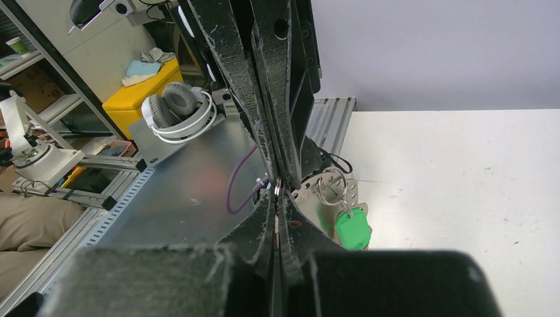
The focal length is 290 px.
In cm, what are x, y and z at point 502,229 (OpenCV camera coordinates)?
(31.0, 9.6, 39.5)

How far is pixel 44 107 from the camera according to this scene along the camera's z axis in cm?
229.4

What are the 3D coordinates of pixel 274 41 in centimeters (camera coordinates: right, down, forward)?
(-0.3, -6.0, 14.4)

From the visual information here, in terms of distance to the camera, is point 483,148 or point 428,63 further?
point 428,63

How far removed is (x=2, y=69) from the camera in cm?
187.8

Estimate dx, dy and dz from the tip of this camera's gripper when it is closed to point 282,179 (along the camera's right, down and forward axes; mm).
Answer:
(2, -8, 4)

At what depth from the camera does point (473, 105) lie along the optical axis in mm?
632

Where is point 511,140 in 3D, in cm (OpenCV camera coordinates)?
(40.3, -3.6, 49.3)

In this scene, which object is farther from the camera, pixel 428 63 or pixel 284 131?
pixel 428 63

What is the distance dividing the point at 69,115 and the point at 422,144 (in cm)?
302.2

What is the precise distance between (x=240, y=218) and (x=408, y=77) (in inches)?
18.87

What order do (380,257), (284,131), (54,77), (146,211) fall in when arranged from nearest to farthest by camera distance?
1. (380,257)
2. (284,131)
3. (146,211)
4. (54,77)

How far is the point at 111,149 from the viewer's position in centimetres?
241.4

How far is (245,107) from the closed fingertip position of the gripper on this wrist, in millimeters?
49

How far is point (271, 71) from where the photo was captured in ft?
0.477

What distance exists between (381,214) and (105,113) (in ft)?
8.391

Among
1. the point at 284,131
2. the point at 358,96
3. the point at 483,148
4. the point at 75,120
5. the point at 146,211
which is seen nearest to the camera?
the point at 284,131

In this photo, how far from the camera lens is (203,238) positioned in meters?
0.534

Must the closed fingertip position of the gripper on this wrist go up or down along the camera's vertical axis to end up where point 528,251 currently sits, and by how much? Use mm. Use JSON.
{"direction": "down", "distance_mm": 100}

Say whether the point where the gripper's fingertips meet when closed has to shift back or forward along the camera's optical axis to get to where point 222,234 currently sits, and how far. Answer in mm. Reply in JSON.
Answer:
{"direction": "forward", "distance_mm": 379}

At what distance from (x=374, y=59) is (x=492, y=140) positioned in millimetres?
286

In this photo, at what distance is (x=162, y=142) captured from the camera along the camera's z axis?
767mm

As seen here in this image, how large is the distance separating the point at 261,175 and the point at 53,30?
2242 millimetres

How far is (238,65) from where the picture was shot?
147 millimetres

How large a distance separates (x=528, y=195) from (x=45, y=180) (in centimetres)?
106.8

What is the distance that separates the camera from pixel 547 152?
1.503ft

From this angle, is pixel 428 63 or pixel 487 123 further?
pixel 428 63
